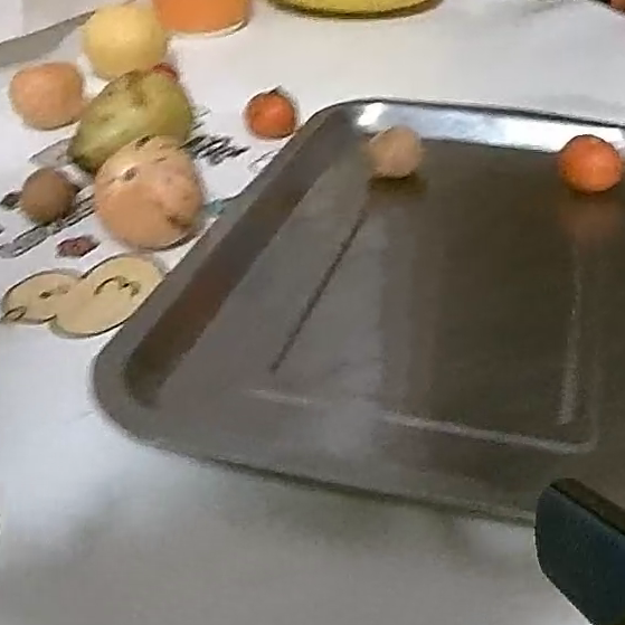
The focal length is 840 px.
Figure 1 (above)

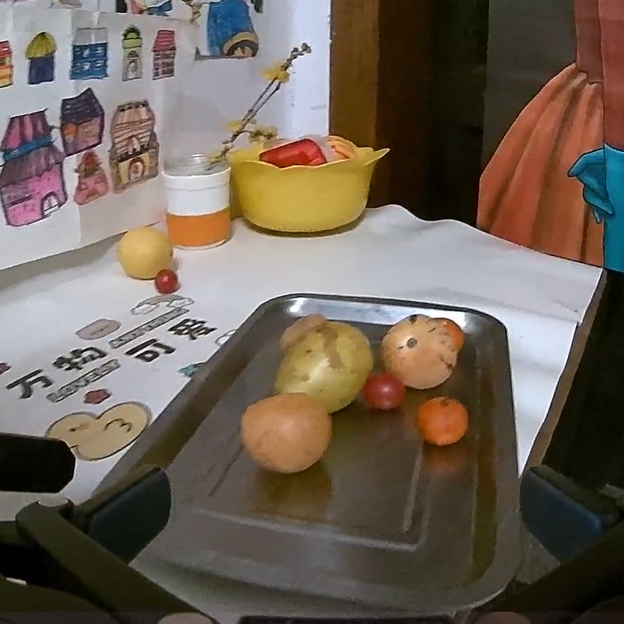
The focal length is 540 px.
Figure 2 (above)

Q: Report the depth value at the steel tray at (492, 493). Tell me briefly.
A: It's 0.259 m away.
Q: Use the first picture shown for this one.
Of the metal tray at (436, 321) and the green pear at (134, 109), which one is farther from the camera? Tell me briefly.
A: The green pear, by depth.
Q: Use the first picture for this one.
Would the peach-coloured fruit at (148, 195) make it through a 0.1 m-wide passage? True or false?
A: true
